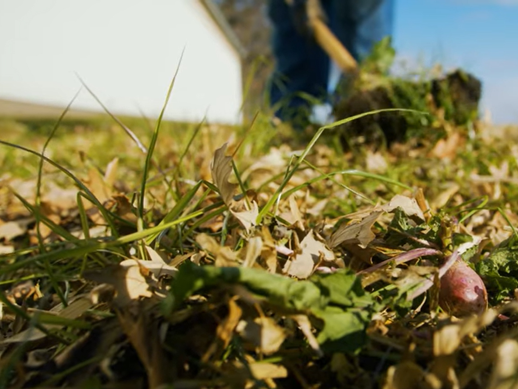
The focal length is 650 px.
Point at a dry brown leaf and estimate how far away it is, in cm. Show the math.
Position in the image: (230, 188)
Endpoints: (215, 150), (250, 229)
Span in pixels = √((250 - 215)² + (229 - 150)²) = 86 px
True span ≈ 6.7 cm
Depth = focal length · true span / span in pixels = 650 · 6.7 / 86 = 50.6 cm
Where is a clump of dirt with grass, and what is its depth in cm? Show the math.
Position in the image: (403, 97)
Endpoints: (334, 106), (480, 97)
Span in pixels = √((480 - 334)² + (106 - 97)²) = 146 px
True span ≈ 27.3 cm
Depth = focal length · true span / span in pixels = 650 · 27.3 / 146 = 121.5 cm
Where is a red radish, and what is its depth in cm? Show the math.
Position in the image: (462, 291)
Endpoints: (452, 264), (471, 313)
Span in pixels = √((471 - 452)² + (313 - 264)²) = 53 px
True span ≈ 3.9 cm
Depth = focal length · true span / span in pixels = 650 · 3.9 / 53 = 47.8 cm
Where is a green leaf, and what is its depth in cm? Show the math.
Position in the image: (290, 296)
Endpoints: (176, 275), (371, 315)
Span in pixels = √((371 - 176)² + (315 - 275)²) = 199 px
True span ≈ 12.4 cm
Depth = focal length · true span / span in pixels = 650 · 12.4 / 199 = 40.5 cm
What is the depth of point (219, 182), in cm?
51.0
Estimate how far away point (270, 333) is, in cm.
39.6
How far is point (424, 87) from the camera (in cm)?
122.7
